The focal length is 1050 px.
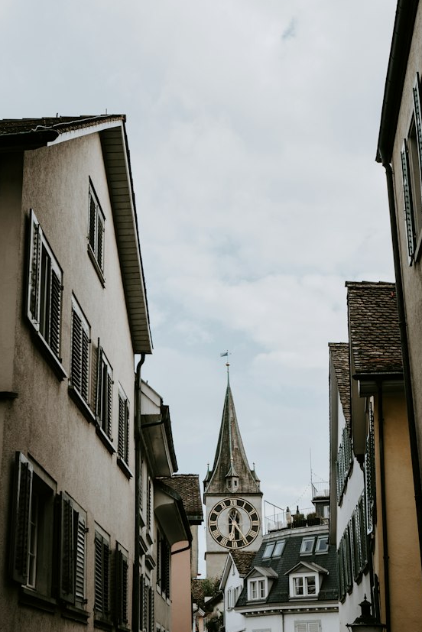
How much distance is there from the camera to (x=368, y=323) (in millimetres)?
19402

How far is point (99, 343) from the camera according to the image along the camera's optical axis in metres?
17.3

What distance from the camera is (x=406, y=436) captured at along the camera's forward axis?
17.7m

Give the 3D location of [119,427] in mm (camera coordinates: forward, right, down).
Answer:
(19970, -1728, 2104)

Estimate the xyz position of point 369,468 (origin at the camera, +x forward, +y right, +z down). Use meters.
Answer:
(18.67, 2.81, 2.69)

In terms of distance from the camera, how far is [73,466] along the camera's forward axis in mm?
14500

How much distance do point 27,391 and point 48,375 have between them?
124 cm

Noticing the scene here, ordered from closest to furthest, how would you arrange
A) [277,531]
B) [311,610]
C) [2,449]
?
[2,449]
[311,610]
[277,531]

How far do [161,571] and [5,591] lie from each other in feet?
67.2

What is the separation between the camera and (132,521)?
2154 cm

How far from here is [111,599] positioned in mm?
17479

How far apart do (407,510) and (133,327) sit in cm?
740

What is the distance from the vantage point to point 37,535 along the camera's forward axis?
1279 centimetres

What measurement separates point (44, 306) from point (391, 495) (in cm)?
760

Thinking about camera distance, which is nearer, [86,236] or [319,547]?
[86,236]

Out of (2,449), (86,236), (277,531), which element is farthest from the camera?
(277,531)

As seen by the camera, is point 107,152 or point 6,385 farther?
point 107,152

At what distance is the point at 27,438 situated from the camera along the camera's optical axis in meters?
11.4

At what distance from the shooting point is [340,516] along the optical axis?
29426mm

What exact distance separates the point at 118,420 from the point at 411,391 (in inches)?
261

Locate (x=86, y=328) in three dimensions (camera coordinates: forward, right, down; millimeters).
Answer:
(15727, -1872, 178)

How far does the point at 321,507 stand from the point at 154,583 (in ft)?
144

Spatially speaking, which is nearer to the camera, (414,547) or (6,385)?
(6,385)
